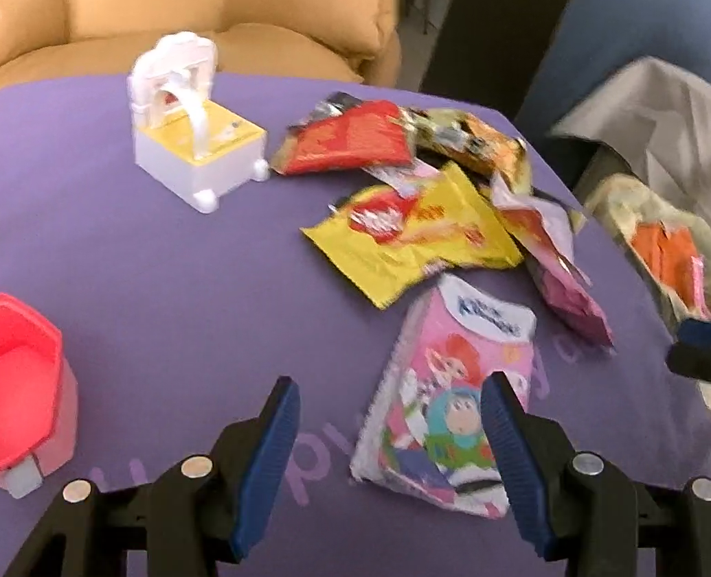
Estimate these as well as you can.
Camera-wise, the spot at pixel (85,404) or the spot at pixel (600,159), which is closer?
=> The spot at pixel (85,404).
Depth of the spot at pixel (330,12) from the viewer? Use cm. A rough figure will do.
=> Roughly 46 cm.
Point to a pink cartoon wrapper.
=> (448,403)
